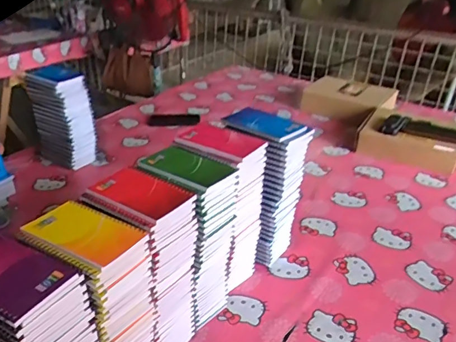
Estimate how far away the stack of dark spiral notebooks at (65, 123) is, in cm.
118.9
